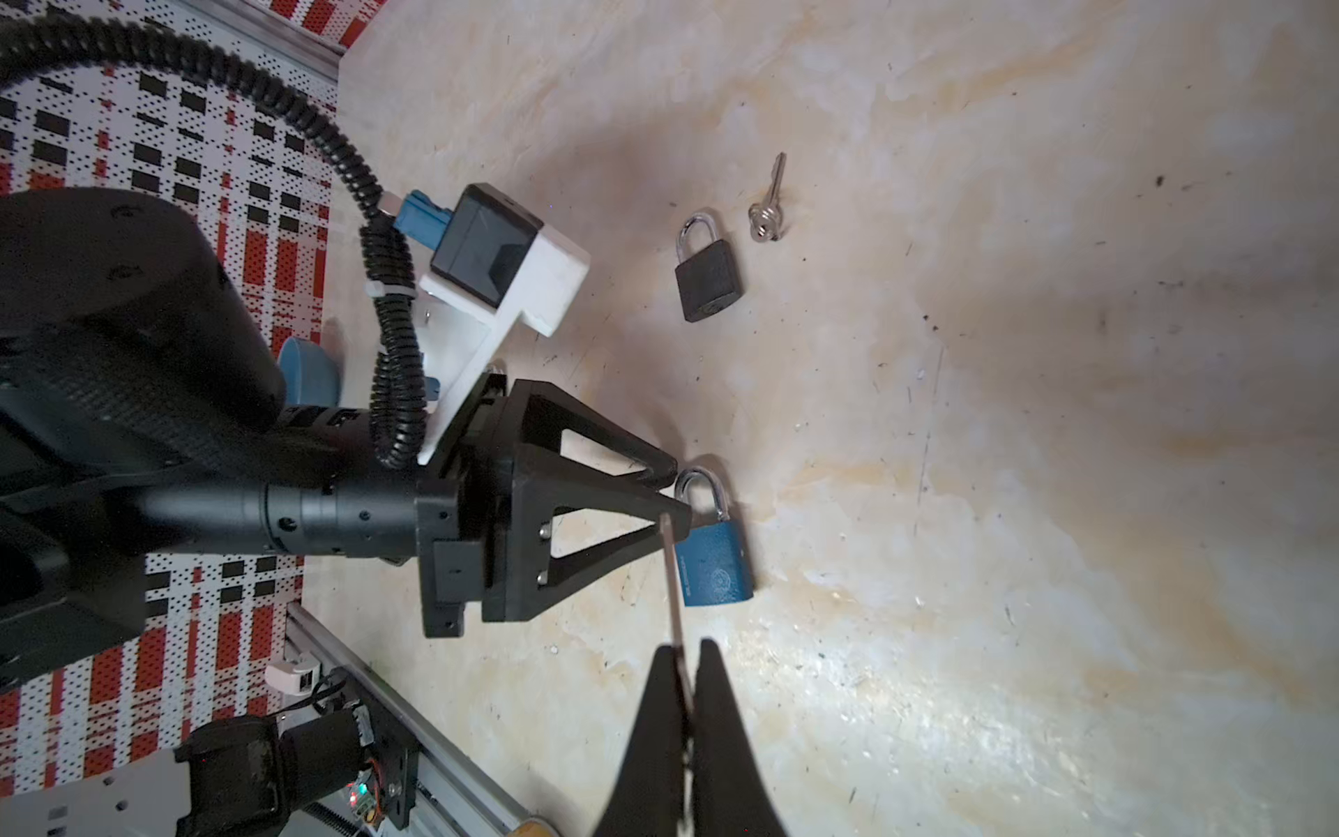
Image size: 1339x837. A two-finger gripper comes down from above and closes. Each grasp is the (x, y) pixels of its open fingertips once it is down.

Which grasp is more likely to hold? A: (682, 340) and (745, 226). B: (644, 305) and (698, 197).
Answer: A

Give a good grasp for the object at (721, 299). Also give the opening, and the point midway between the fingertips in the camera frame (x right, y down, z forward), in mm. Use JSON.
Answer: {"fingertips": [[672, 306], [758, 258]], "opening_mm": 54, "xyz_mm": [17, -60, 241]}

